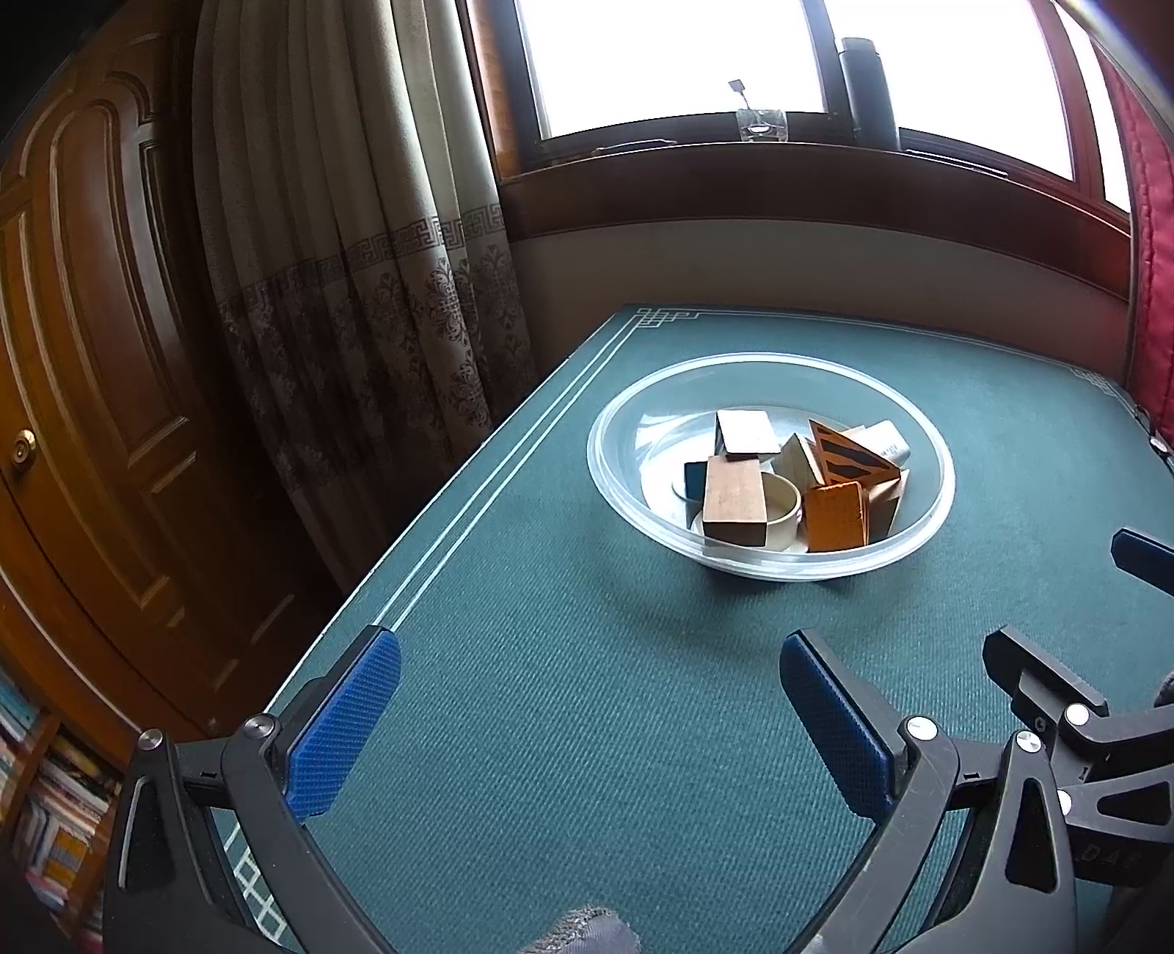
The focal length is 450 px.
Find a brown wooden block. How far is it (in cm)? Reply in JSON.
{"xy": [735, 501], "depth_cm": 18.9}
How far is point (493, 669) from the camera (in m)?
0.192
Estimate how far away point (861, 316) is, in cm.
46.2
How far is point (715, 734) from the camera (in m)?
0.151
